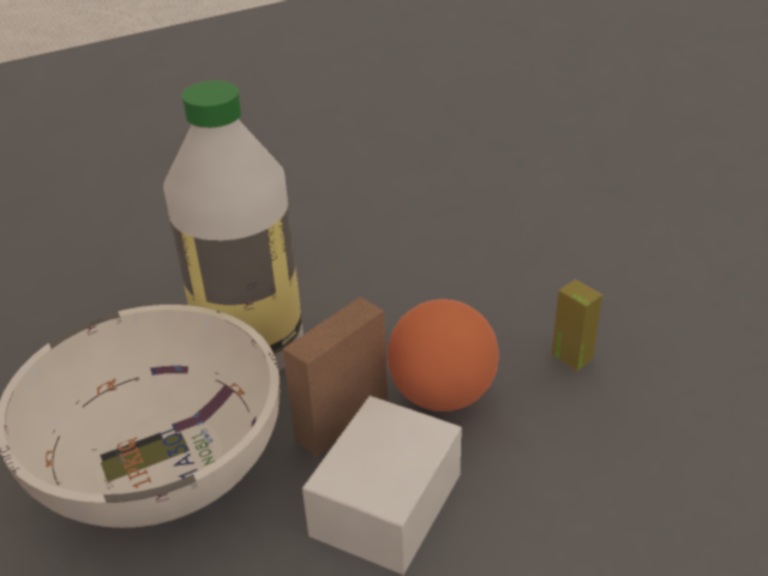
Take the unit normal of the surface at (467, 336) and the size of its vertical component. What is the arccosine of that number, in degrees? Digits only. 36
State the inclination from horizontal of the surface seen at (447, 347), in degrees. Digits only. 39
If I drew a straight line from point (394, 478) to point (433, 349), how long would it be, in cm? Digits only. 8.2
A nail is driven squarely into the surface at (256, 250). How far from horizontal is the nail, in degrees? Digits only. 0
